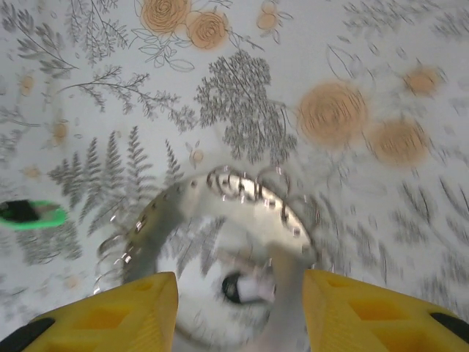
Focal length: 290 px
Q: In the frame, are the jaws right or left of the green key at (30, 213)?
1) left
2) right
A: 2) right
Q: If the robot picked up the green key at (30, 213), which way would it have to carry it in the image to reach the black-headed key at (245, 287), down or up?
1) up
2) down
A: 2) down
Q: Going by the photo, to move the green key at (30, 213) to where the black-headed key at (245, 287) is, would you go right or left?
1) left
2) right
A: 2) right
